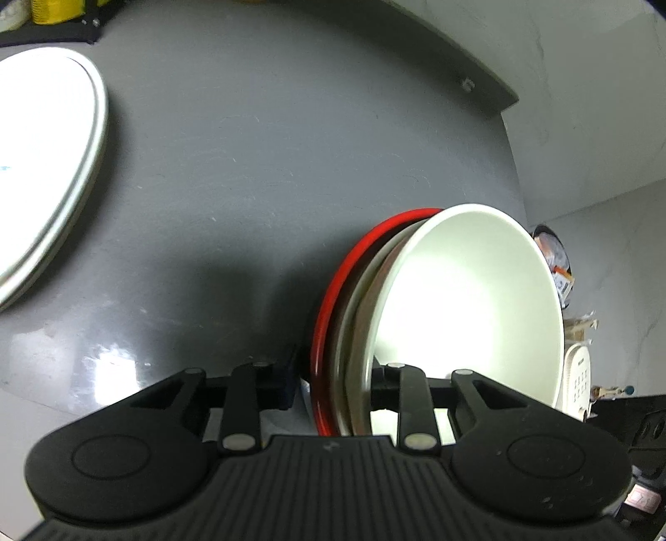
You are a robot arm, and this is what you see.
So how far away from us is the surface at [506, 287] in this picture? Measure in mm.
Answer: From where the picture was taken, the surface at [506, 287] is about 182 mm away.
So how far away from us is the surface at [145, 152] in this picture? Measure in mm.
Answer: From where the picture was taken, the surface at [145, 152] is about 171 mm away.
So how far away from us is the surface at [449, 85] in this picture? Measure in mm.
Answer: From where the picture was taken, the surface at [449, 85] is about 357 mm away.
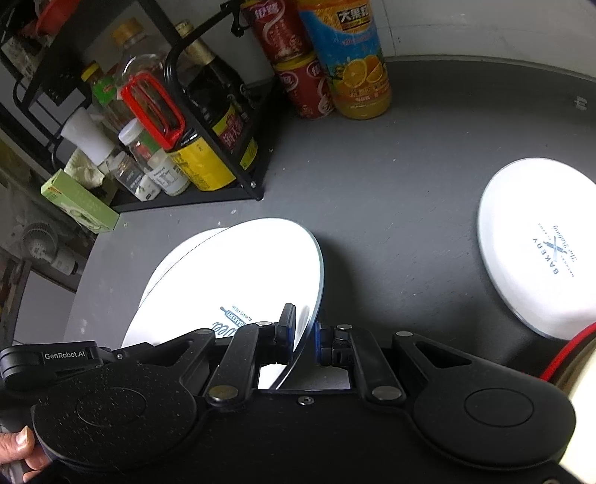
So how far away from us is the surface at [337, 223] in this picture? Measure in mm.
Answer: From where the picture was taken, the surface at [337, 223] is about 264 mm away.
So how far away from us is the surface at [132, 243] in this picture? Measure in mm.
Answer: From where the picture was taken, the surface at [132, 243] is about 379 mm away.
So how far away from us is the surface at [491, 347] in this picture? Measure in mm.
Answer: From where the picture was taken, the surface at [491, 347] is about 165 mm away.
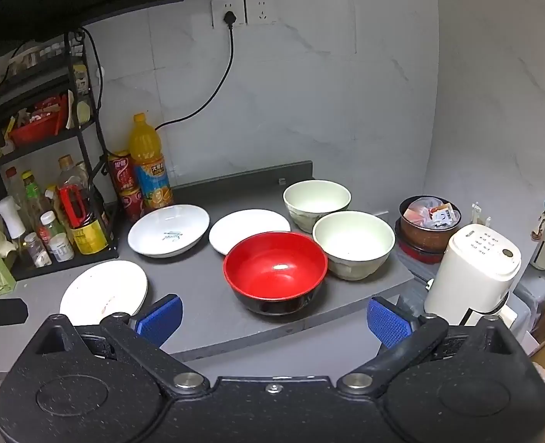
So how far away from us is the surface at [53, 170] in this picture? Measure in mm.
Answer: From where the picture was taken, the surface at [53, 170] is about 591 mm away.
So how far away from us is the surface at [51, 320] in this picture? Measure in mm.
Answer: From where the picture was taken, the surface at [51, 320] is about 69 mm away.
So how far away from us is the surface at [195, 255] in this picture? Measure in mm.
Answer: From where the picture was taken, the surface at [195, 255] is about 574 mm away.
